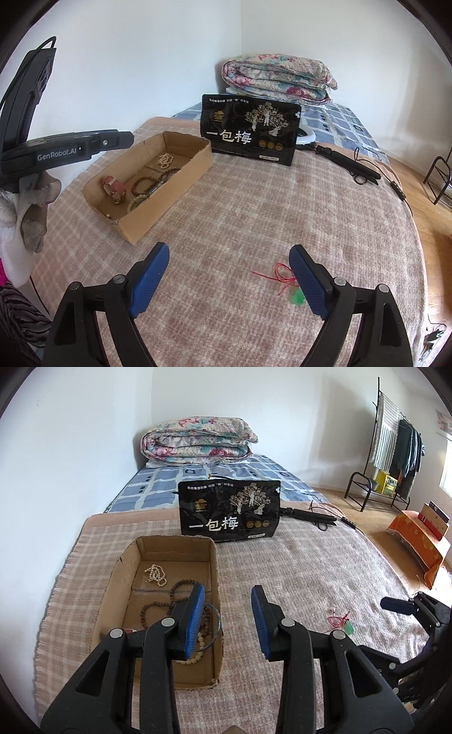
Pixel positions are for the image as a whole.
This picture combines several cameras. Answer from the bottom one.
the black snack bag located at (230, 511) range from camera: 386 mm
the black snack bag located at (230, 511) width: 146 mm
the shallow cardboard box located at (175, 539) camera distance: 328 mm
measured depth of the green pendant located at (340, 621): 259 mm
